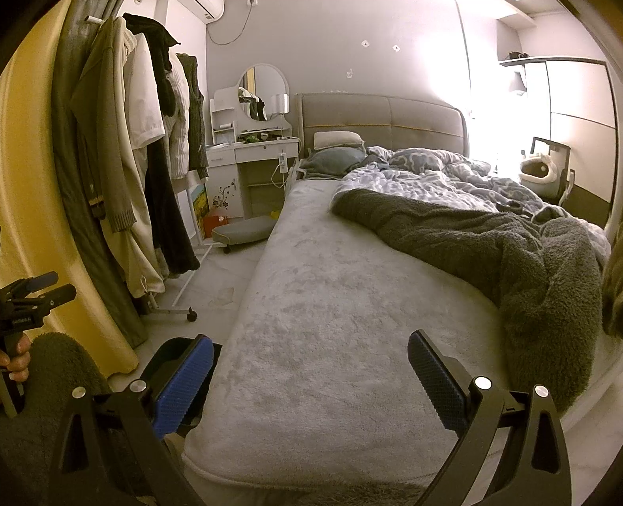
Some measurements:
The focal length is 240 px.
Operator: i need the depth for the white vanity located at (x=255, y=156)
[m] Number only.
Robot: 1.701
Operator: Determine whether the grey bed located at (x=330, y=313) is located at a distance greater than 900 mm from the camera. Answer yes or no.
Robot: no
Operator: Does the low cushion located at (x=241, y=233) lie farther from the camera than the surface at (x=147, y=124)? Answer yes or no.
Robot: yes
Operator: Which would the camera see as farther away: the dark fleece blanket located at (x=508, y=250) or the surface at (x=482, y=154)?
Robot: surface at (x=482, y=154)
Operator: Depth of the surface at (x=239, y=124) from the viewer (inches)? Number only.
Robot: 71.4
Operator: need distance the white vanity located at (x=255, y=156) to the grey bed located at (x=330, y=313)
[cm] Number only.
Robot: 163.6
